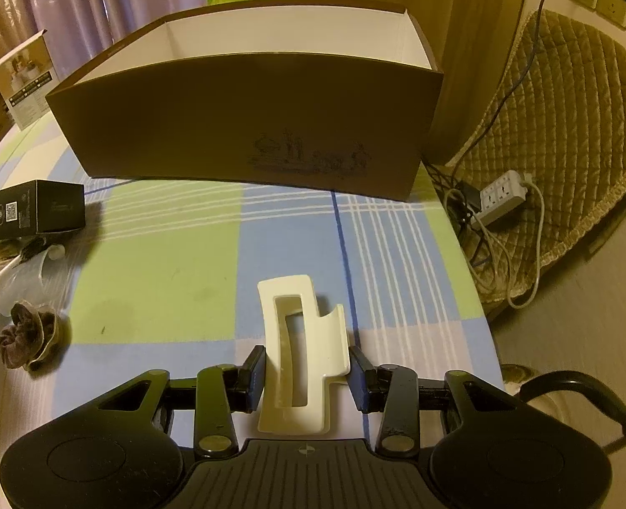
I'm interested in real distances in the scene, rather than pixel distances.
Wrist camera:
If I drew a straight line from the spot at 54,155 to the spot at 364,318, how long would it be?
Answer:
48.6cm.
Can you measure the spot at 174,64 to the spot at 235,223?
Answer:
13.2cm.
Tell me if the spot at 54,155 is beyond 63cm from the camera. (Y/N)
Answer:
N.
